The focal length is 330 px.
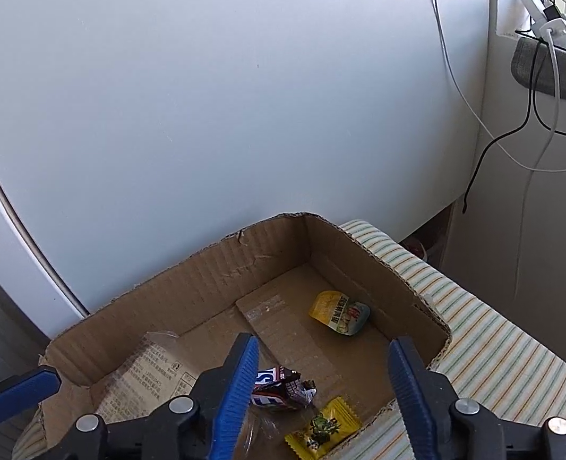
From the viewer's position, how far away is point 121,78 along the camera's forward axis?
0.593ft

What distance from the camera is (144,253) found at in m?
0.252

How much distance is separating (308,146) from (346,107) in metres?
0.057

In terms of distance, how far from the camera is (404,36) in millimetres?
296

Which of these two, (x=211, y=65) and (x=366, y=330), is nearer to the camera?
(x=211, y=65)

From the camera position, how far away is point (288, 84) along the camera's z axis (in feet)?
0.844

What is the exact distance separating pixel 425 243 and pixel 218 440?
25.92 inches

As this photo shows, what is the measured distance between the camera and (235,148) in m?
0.260

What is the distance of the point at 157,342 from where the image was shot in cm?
21.2

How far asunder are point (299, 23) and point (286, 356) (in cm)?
26.5

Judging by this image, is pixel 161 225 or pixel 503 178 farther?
pixel 503 178

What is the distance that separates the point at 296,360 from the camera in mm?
227

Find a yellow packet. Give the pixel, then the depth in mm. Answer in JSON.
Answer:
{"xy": [323, 429], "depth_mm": 178}

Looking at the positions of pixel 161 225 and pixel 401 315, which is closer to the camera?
pixel 401 315

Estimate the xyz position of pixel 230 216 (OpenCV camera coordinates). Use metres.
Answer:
(-0.047, -0.012, 0.288)

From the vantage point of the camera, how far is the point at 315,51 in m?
0.254

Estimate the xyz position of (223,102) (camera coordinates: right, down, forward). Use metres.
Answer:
(-0.047, -0.097, 0.234)

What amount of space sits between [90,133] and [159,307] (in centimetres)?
14.3
